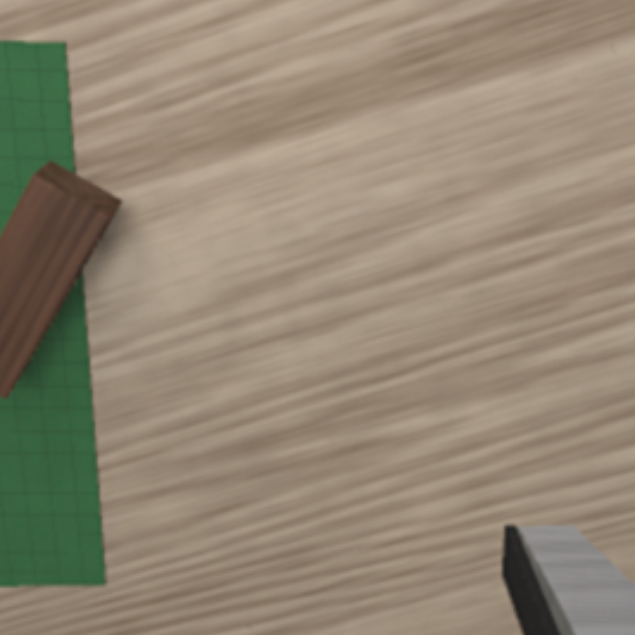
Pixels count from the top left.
Prompt: Measured from the camera, is the spot at [450, 272] farther than the spot at [426, 5]?
Response: yep

Prompt: Which is nearest the camera out of the block at [27, 279] and the spot at [419, 562]?
Response: It looks like the block at [27, 279] is nearer.

Prompt: I need the actual distance from the spot at [350, 612] to the block at [27, 279], not the on-screen one. Report lengths in mm. Roughly is fine.
Response: I get 237mm.

Prompt: What's the range from the camera to the spot at [350, 612]? Report lengths in mm. Roughly is fine.
Response: Depth: 392mm.

Prompt: distance camera the spot at [110, 434]
Report lengths in mm. Roughly is fine.
Response: Looks like 337mm.

